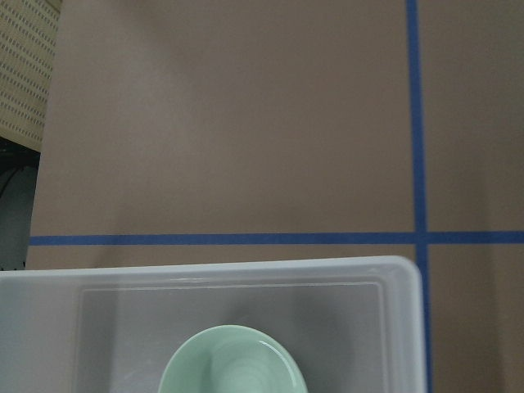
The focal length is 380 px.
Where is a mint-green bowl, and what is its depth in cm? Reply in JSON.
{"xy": [228, 358], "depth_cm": 33.2}
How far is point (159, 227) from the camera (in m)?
0.372
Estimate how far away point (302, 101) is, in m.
0.363
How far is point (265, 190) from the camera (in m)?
0.354
